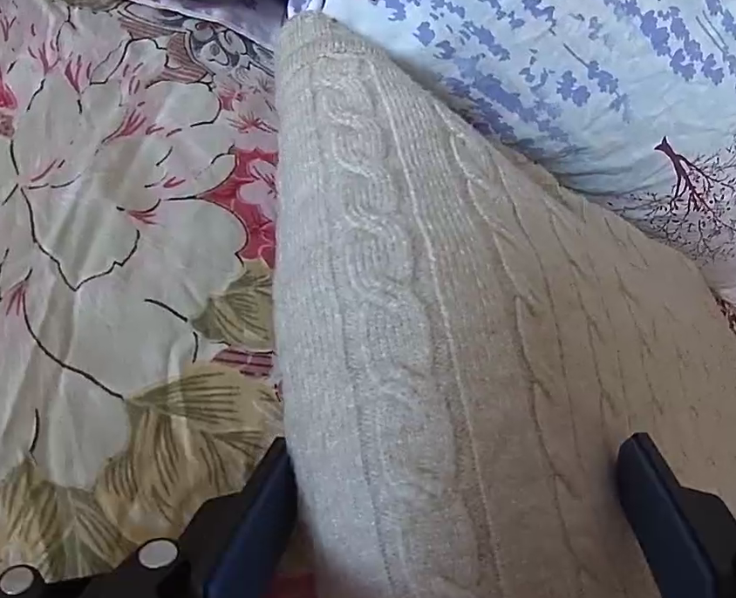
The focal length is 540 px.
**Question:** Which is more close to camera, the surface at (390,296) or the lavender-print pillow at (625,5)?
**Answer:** the surface at (390,296)

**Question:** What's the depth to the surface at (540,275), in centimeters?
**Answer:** 13.5 cm

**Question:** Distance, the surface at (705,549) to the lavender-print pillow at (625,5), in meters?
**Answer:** 0.185 m

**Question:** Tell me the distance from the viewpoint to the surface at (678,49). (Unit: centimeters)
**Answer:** 17.6 cm

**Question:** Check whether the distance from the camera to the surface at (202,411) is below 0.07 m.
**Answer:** nope

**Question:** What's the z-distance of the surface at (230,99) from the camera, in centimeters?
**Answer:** 16.0 cm

